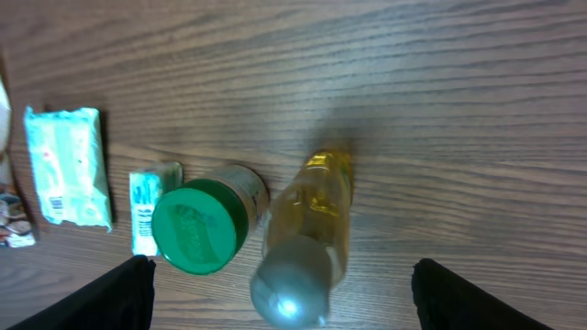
Euclidean distance to the gripper's fingertips: which is larger, that of the green-lidded jar or that of the small packet at pixel x=153, y=180? Name the object. the small packet
The bottle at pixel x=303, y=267 is where the teal packet at pixel x=64, y=138 needs to go. Does it have to move closer to the camera or farther from the camera? closer
Compared with the small packet at pixel x=153, y=180, which side is the bottle on in the image, left or right? right
is the teal packet at pixel x=64, y=138 sitting to the right of the fingers? Yes or no? no
To reach the bottle in this image, which way should the small packet at pixel x=153, y=180 go vertically? down
Which direction in the image, down or up, should the teal packet at pixel x=64, y=138 be moved toward the green-lidded jar? down
